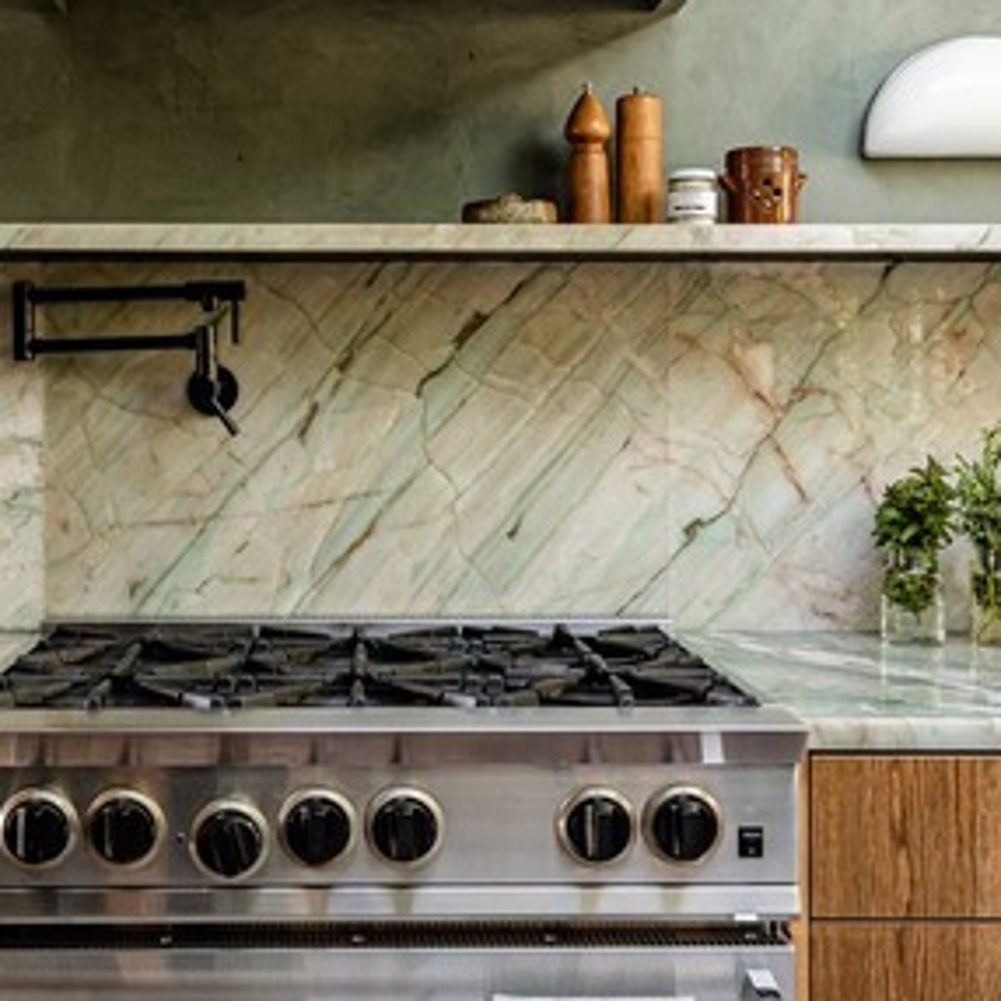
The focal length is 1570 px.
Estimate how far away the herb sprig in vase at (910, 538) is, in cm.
221.3
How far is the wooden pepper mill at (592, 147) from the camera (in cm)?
219.3
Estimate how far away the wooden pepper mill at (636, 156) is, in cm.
220.3
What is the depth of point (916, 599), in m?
2.21
